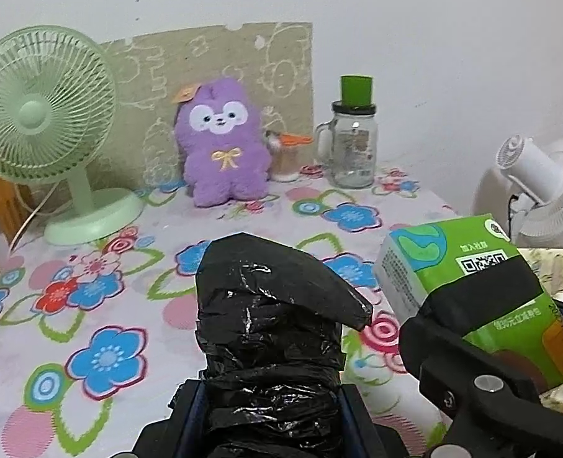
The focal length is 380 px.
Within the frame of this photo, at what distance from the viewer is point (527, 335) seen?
101 mm

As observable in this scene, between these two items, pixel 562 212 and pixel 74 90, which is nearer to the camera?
pixel 74 90

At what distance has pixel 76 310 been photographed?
385 millimetres

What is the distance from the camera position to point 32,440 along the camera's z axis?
0.232 meters

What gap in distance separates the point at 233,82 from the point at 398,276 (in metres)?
0.602

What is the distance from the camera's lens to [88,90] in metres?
0.417

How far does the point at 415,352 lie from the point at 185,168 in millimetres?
545

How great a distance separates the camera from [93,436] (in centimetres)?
24.3

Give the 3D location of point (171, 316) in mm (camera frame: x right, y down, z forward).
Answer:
(-113, 88, 375)

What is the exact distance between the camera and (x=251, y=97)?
687mm

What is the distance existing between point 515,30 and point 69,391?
1.083 meters

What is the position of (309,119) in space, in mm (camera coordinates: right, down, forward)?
(55, -216, 732)

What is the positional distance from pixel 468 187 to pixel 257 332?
0.936m

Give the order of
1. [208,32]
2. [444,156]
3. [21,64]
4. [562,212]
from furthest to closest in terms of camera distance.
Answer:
[444,156], [562,212], [208,32], [21,64]

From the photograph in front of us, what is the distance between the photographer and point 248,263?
0.354 ft

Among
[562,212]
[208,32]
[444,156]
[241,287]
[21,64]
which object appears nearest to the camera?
[241,287]

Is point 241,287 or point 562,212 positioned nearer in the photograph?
point 241,287

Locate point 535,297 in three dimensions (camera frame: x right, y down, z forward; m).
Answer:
(0.090, 0.020, 0.111)

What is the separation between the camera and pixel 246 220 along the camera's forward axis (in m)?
0.556

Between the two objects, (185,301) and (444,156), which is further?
(444,156)

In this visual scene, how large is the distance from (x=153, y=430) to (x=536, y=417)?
87mm

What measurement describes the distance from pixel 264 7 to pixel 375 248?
1.555 feet

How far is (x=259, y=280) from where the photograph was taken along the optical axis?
0.106 m
